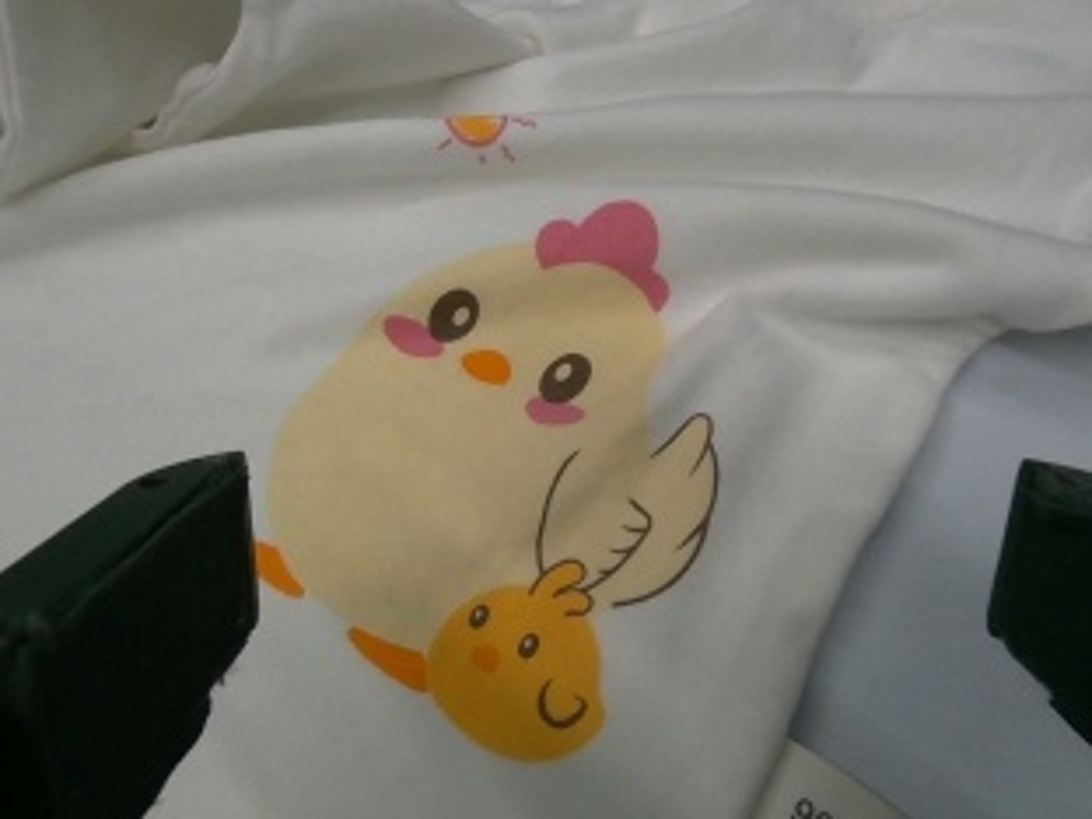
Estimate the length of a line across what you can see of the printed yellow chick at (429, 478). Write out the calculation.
Real size ≈ 8.1 cm
Endpoints: (279, 540), (645, 391)
Apparent size = √((645 − 279)² + (540 − 391)²) = 395 px
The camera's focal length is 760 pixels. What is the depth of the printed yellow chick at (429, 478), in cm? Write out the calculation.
Depth = focal length × real size / apparent size = 760 × 8.1 / 395 = 15.6 cm
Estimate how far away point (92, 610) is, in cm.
6.1
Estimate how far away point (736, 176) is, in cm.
19.2
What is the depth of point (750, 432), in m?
0.15
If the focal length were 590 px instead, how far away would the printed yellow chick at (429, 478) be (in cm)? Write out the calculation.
Depth = focal length × real size / apparent size = 590 × 8.1 / 395 = 12.1 cm
